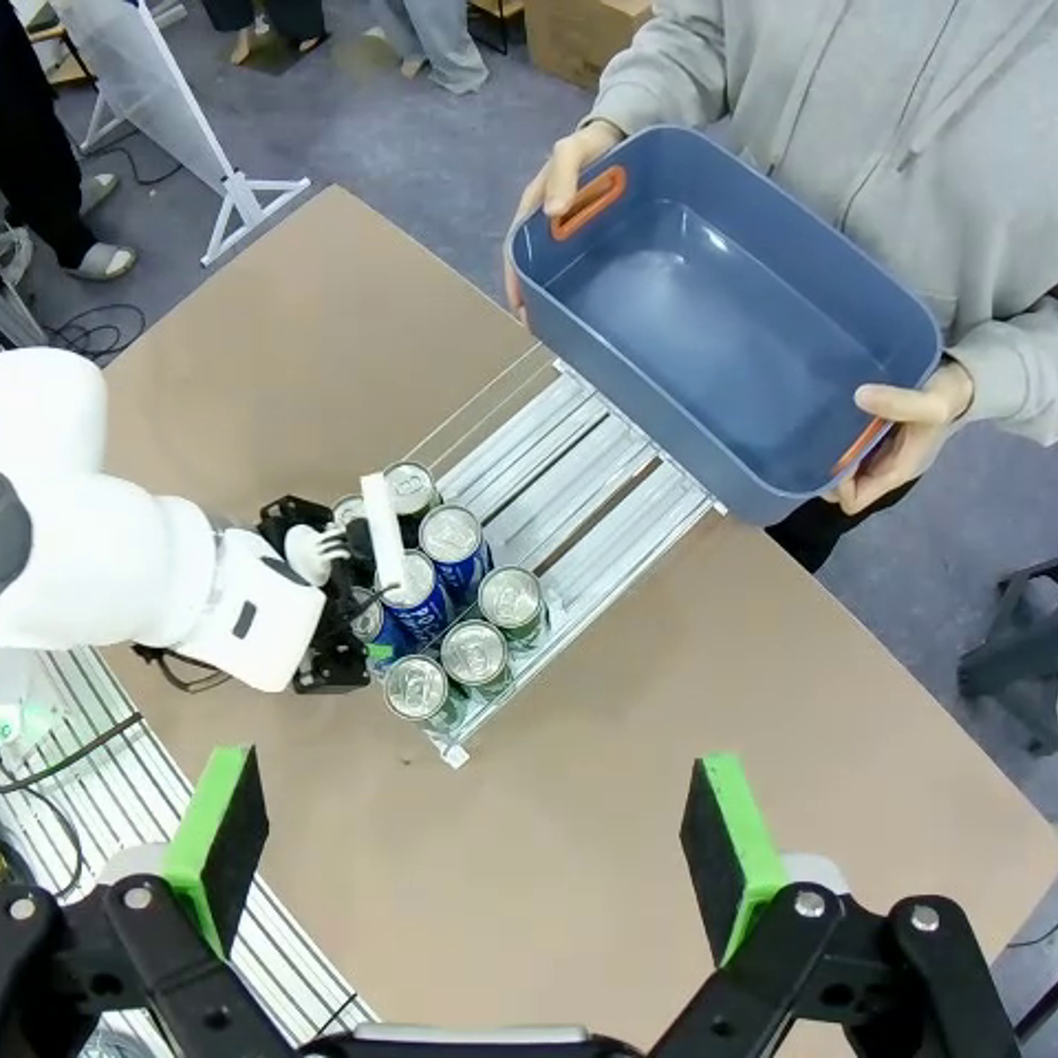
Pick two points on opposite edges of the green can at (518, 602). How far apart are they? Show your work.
Real size: about 4.7 cm
Endpoints: (496, 625), (538, 583)
Size in pixels = sqrt((538 - 496)^2 + (625 - 583)^2) = 59 px
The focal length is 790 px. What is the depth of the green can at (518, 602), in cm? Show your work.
Distance = focal length * real size / size in pixels = 790 * 4.7 / 59 = 62.9 cm
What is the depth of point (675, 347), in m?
0.605
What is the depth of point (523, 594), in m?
0.625
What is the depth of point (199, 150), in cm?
190.9
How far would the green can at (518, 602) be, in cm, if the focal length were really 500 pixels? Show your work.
Distance = focal length * real size / size in pixels = 500 * 4.7 / 59 = 39.8 cm
